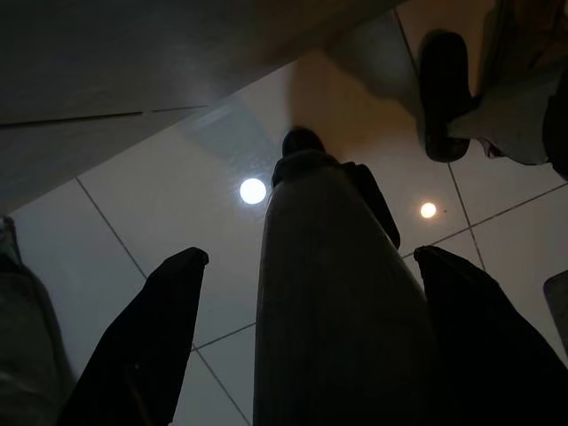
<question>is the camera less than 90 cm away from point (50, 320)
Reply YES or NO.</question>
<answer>YES</answer>
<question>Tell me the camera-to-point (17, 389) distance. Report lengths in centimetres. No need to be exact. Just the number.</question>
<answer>61</answer>
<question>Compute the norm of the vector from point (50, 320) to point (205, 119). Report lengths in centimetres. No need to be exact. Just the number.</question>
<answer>45</answer>
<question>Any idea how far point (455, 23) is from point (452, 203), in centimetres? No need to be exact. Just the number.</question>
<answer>27</answer>
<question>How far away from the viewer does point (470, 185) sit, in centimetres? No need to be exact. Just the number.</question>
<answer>59</answer>
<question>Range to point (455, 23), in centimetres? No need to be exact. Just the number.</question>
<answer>51</answer>
